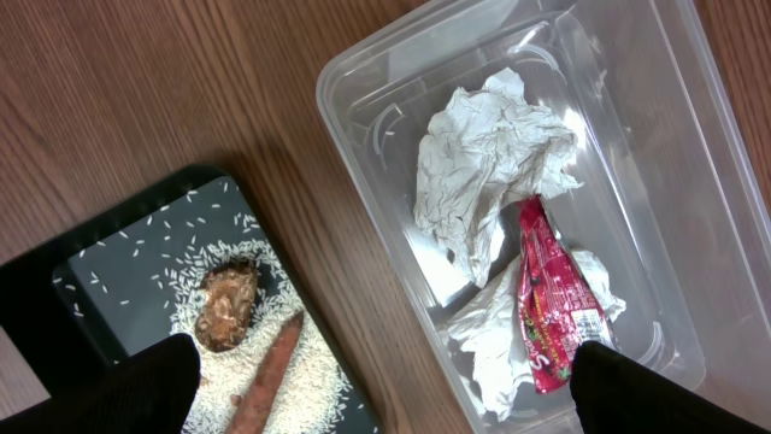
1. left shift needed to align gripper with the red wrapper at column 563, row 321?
nope
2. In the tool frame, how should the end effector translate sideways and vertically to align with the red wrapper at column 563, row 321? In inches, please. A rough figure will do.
right by 5 inches, down by 4 inches
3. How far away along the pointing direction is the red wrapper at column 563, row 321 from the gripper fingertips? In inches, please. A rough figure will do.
6 inches
